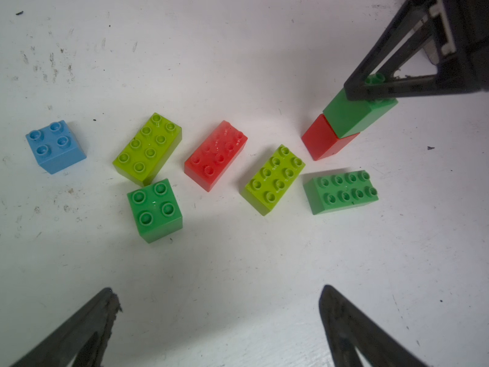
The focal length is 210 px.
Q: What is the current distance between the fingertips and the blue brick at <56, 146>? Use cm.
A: 17.9
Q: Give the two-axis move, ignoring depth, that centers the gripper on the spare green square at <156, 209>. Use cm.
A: 4.6 left and 0.3 up
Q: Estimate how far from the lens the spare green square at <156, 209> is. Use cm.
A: 14.9
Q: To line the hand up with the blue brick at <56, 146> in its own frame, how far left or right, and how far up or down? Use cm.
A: 13.9 left and 3.3 up
